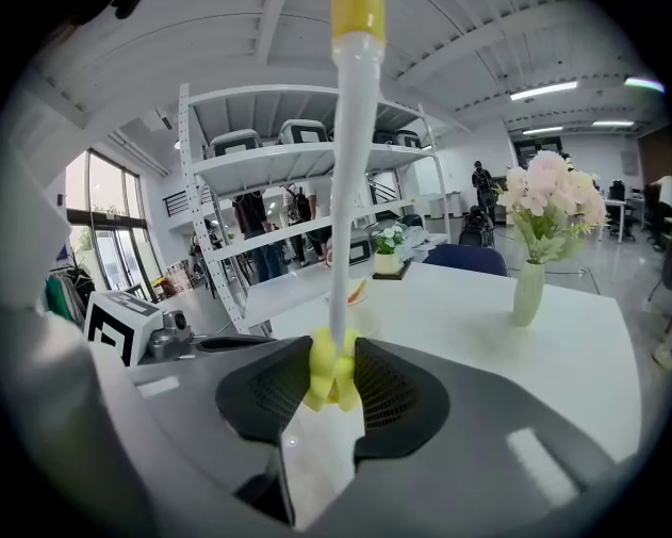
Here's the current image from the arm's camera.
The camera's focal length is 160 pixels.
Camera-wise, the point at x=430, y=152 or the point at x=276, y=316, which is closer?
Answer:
The point at x=276, y=316.
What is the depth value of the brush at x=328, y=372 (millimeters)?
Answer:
99mm.
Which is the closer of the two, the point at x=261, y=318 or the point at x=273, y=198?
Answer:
The point at x=261, y=318.
